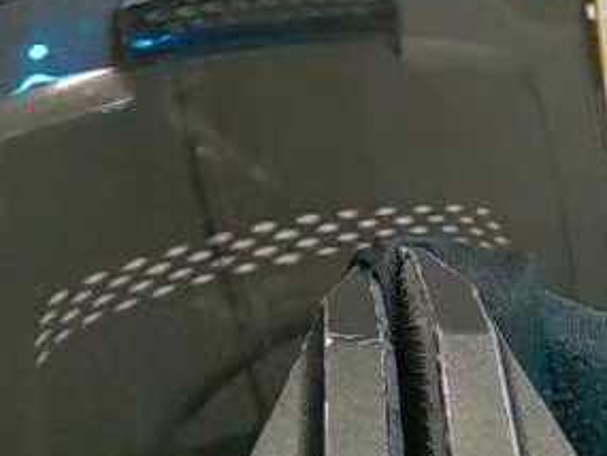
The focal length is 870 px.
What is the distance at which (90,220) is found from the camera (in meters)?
0.42

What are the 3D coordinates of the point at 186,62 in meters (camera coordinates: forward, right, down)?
(0.426, -0.058, -0.083)

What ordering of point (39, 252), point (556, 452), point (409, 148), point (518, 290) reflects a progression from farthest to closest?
point (409, 148)
point (39, 252)
point (518, 290)
point (556, 452)

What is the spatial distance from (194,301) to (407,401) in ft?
1.22

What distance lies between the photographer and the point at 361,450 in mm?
74

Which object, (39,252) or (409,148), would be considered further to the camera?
(409,148)

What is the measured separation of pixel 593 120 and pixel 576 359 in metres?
0.46

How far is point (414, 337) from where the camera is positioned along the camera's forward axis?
0.09 meters

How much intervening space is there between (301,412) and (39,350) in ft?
1.18

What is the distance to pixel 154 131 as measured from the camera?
1.396 feet

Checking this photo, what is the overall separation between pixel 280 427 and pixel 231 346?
382mm

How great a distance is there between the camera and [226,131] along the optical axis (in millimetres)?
440

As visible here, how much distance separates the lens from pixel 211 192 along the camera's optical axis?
1.451ft

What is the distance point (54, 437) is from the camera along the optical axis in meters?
0.42

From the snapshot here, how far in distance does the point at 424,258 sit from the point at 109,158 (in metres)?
0.34

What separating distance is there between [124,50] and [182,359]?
15.9 cm

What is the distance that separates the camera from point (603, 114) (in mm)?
535

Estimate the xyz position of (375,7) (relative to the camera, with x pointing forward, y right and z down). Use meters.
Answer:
(0.463, 0.039, -0.120)

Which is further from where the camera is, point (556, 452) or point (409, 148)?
point (409, 148)

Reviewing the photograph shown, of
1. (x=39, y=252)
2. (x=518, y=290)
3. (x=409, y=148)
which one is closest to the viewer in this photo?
(x=518, y=290)

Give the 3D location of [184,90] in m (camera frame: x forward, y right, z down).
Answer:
(0.428, -0.059, -0.069)

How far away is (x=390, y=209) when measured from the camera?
0.48 m
